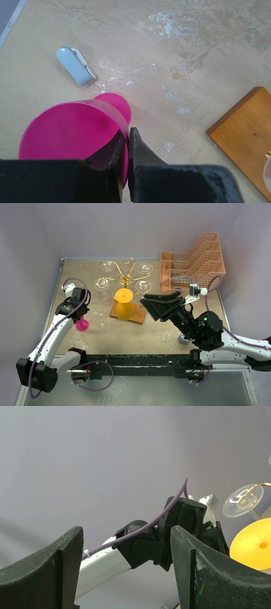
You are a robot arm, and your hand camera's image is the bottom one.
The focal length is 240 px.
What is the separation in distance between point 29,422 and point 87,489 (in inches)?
10.46

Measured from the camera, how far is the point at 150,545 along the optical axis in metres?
0.411

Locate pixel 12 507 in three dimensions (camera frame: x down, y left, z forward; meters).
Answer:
(-0.001, 0.383, 0.730)

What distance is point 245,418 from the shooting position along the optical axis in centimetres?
84.4

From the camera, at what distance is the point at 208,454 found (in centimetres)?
83.1

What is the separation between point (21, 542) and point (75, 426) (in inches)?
15.88

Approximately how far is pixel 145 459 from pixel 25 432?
379 millimetres

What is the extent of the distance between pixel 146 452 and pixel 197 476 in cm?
19.8

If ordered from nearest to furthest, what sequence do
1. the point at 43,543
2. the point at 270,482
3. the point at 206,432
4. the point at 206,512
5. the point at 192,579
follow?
the point at 192,579, the point at 206,512, the point at 43,543, the point at 206,432, the point at 270,482

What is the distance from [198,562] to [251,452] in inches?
35.22

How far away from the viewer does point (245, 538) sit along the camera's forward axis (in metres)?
0.285

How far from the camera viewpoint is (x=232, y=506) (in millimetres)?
378

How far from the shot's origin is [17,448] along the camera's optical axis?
712 mm

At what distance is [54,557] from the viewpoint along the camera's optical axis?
95 mm

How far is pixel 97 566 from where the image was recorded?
1.400 feet

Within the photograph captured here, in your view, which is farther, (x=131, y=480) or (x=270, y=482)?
(x=270, y=482)

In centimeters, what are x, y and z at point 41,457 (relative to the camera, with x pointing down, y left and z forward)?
(-15.5, 29.2, 72.8)

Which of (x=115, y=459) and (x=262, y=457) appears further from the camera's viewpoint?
(x=262, y=457)

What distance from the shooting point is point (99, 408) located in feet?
2.440

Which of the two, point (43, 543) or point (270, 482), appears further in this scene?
point (270, 482)

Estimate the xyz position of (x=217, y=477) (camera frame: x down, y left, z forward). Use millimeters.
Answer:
(-106, -286, 846)

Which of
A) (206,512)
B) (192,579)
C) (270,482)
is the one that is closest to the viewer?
(192,579)

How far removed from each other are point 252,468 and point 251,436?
0.115 meters
